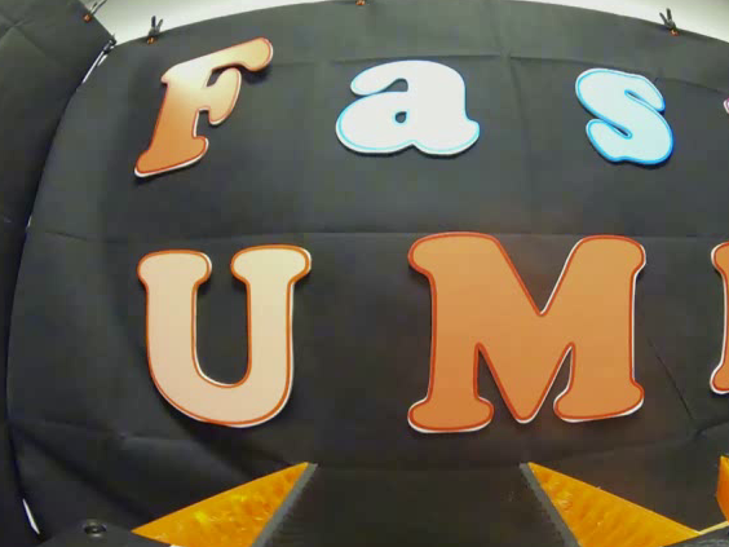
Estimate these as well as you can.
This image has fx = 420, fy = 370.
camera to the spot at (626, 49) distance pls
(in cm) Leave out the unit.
63.4
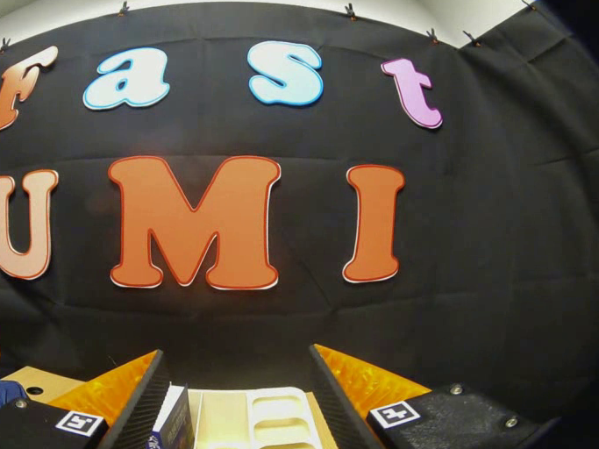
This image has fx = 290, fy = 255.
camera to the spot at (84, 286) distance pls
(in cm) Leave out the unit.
47.5
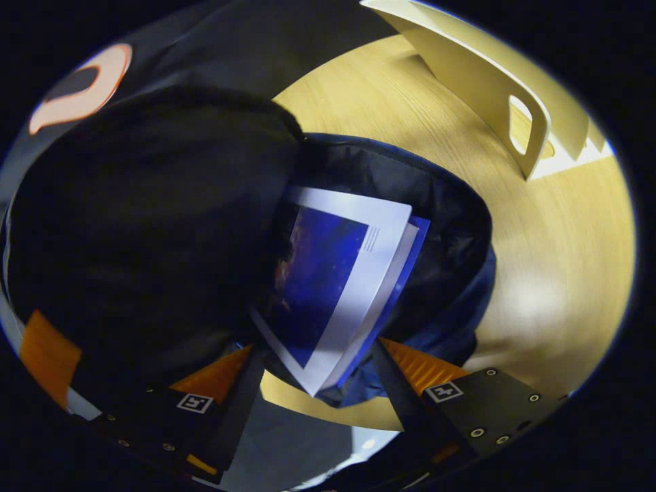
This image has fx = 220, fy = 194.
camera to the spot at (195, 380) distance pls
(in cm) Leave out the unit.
7.3
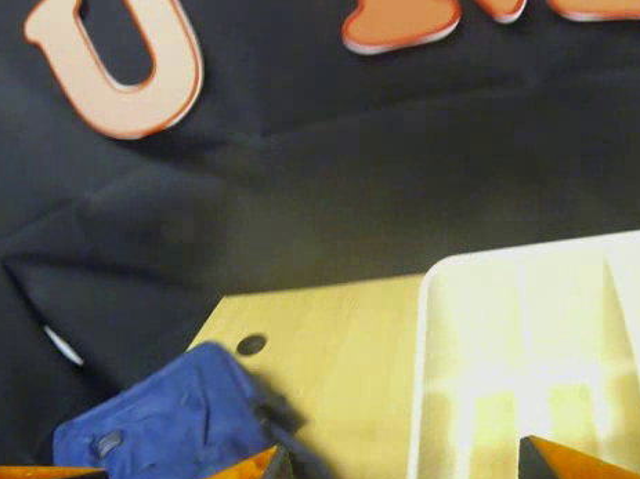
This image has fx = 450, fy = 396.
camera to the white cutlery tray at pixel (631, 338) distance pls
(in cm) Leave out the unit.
36.4
